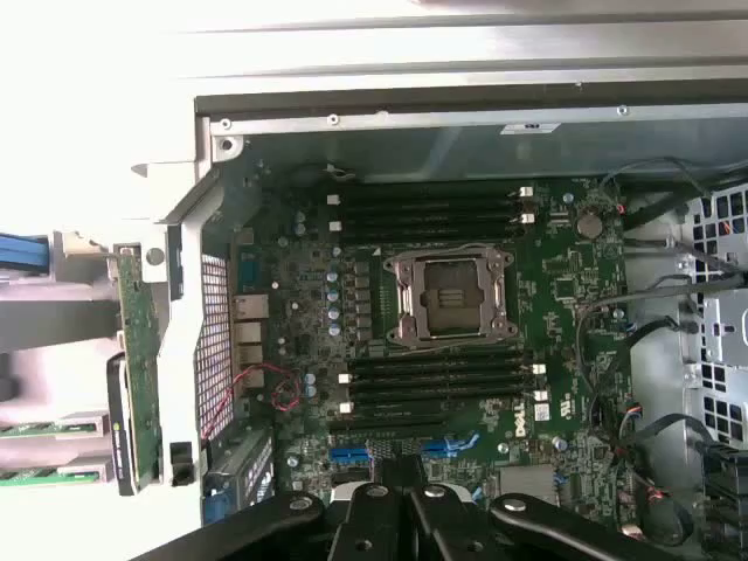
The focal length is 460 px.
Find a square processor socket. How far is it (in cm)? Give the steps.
Pixel: (450, 289)
Edge pixels: (399, 300), (504, 293)
Size in the image = √((504 − 399)² + (300 − 293)²) = 105 px
Actual size ≈ 8.2 cm
Distance from the camera = focal length × actual size ÷ size in the image = 460 × 8.2 ÷ 105 = 35.9 cm
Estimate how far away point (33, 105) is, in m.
0.38
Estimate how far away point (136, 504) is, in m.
0.37
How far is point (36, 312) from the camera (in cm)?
27.9
